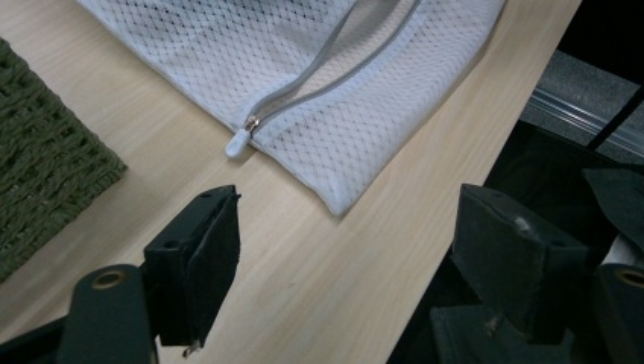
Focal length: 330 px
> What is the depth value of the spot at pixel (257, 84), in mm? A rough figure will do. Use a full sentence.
Along the camera's viewing axis, the spot at pixel (257, 84) is 235 mm out.
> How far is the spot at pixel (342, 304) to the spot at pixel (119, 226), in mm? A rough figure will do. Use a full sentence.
The straight-line distance between the spot at pixel (342, 304) and the spot at pixel (119, 226) is 128 mm.
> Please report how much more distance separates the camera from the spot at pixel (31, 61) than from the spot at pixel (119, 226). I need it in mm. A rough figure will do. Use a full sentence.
Taking the spot at pixel (119, 226) as the reference, the spot at pixel (31, 61) is farther away by 53 mm.
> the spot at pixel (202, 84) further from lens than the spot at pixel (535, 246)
yes
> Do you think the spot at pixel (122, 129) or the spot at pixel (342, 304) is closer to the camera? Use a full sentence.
In the depth comparison of the spot at pixel (122, 129) and the spot at pixel (342, 304), the closer one is the spot at pixel (342, 304).
